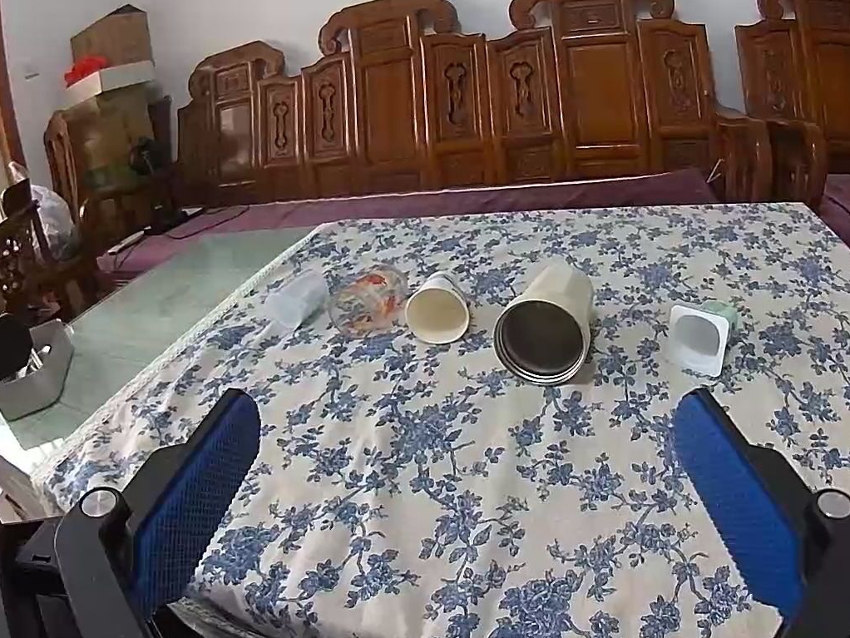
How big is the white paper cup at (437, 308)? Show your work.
Physical span ≈ 7.4 cm
Opposite edges: (418, 288), (461, 335)
Span in the image = √((461 - 418)² + (335 - 288)²) = 64 px
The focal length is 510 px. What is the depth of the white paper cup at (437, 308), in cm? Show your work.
Depth = focal length × physical span / span in the image = 510 × 7.4 / 64 = 59.0 cm
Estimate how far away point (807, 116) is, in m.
1.284
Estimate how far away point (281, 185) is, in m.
1.873
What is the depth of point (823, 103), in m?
1.260
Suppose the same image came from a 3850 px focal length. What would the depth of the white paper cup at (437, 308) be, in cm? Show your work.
Depth = focal length × physical span / span in the image = 3850 × 7.4 / 64 = 445.2 cm
